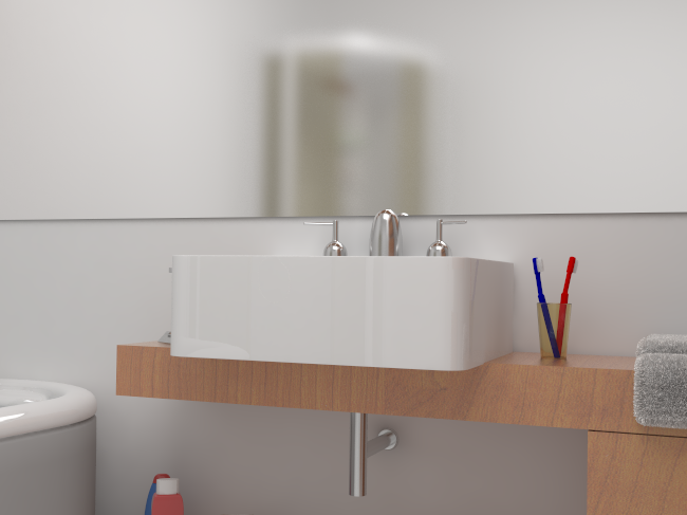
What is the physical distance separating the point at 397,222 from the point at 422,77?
0.38 m

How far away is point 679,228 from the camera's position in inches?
85.5

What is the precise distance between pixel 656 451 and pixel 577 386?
19 cm

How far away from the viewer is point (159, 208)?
264 centimetres

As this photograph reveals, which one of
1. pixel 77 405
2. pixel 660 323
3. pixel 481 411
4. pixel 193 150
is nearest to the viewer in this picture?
pixel 481 411

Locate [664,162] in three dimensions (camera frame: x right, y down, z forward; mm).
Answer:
(735, -218, 2178)

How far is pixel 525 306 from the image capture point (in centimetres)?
229

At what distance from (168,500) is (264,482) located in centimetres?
30

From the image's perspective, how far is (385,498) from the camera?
2.39 metres

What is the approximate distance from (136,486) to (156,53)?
1237mm

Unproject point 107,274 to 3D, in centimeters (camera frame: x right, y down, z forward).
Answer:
(-69, 5, 270)

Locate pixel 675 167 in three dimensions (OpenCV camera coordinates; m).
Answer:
(0.76, -0.21, 2.17)

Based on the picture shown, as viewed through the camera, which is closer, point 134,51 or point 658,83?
point 658,83

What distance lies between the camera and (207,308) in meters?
1.97

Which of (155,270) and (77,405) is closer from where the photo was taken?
(77,405)

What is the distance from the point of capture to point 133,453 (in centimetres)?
266

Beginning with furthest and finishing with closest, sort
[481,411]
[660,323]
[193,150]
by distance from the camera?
[193,150] > [660,323] > [481,411]

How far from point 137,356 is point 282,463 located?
0.52m

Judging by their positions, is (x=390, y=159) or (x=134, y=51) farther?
(x=134, y=51)

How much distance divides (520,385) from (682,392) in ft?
1.02

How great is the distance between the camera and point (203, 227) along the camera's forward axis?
260 cm

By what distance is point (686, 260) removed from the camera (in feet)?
7.10

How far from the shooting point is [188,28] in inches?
103
